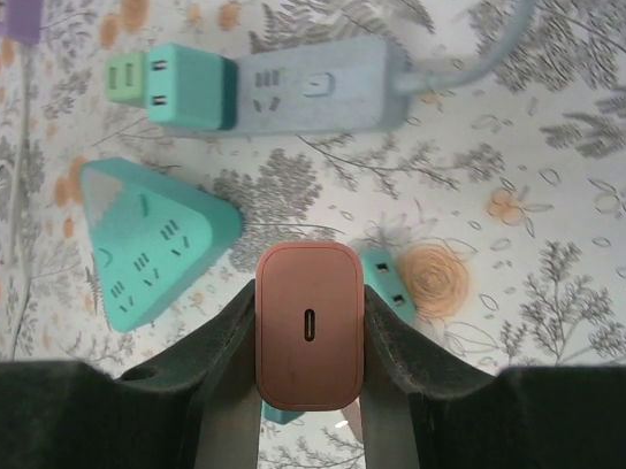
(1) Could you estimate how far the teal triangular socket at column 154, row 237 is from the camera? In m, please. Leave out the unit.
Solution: 0.311
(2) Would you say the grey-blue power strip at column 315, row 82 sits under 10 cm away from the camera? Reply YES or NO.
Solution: NO
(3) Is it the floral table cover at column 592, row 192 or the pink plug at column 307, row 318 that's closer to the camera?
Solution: pink plug
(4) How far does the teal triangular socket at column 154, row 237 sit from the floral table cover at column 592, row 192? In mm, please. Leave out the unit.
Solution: 258
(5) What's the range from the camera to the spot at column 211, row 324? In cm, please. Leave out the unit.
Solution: 10.3
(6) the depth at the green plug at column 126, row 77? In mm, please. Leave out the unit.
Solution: 255
